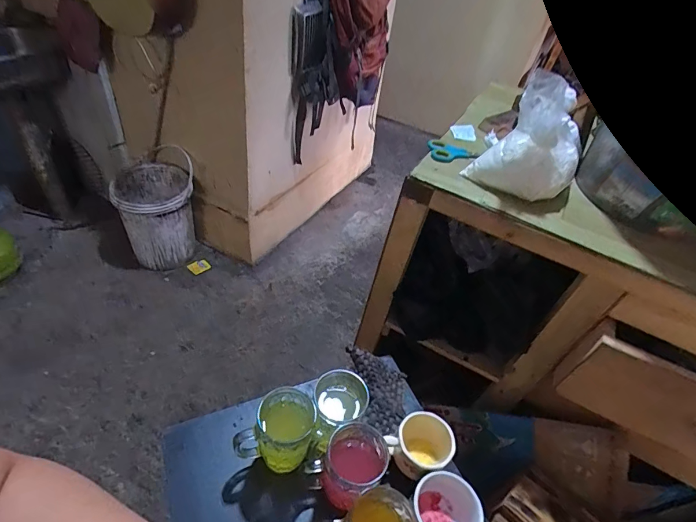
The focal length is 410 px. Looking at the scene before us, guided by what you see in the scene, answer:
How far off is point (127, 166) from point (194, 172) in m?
0.311

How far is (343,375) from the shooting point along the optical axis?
569mm

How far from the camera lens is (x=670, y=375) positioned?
57.8 cm

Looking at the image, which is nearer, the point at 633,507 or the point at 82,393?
the point at 633,507

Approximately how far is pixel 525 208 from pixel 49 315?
1.576 meters

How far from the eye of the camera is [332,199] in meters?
2.336

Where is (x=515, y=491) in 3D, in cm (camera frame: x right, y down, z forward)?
(28.5, 39.5, 71.2)

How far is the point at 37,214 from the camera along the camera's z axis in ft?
5.444

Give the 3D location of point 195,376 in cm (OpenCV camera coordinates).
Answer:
(-52.1, 39.2, 136.0)

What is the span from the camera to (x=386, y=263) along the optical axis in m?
0.748

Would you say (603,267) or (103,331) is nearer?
(603,267)

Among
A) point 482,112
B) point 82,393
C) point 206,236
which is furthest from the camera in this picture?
point 206,236

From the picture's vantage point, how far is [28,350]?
130.2 centimetres

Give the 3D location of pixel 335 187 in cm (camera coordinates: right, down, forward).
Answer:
(-7.4, -41.9, 230.1)

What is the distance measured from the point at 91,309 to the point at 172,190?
1.753 ft

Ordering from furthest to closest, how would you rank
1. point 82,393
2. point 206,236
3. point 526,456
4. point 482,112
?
point 206,236 → point 82,393 → point 482,112 → point 526,456

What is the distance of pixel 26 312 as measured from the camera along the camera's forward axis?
1.392 metres

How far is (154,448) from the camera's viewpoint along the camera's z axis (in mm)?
1168

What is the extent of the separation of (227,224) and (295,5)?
2.795 ft

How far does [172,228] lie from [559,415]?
1.387 metres

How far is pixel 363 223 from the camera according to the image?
2.096 metres

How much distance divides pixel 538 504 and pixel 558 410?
160mm

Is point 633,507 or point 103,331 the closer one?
point 633,507
